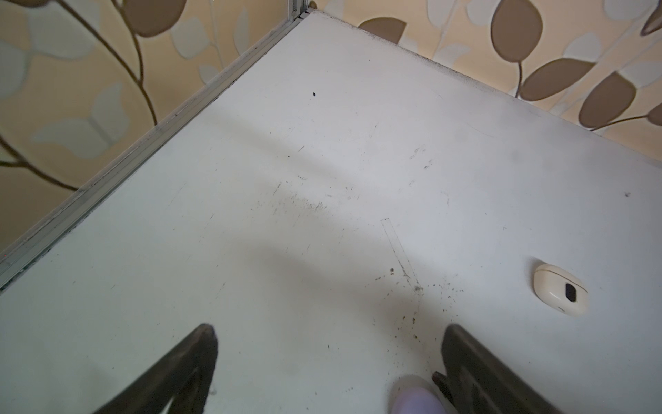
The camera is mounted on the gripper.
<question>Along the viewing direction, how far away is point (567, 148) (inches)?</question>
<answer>16.5</answer>
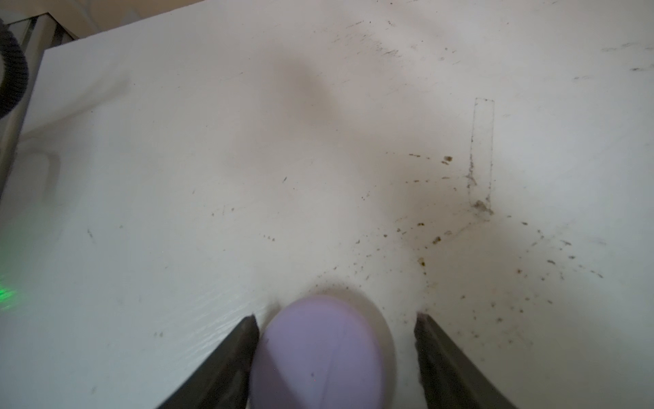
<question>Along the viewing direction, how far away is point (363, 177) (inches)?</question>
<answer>5.4</answer>
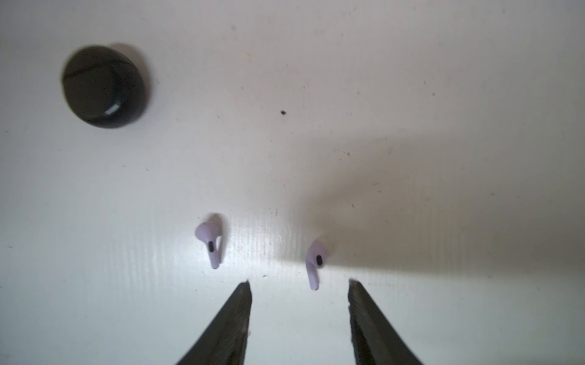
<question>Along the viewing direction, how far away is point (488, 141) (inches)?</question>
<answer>5.2</answer>
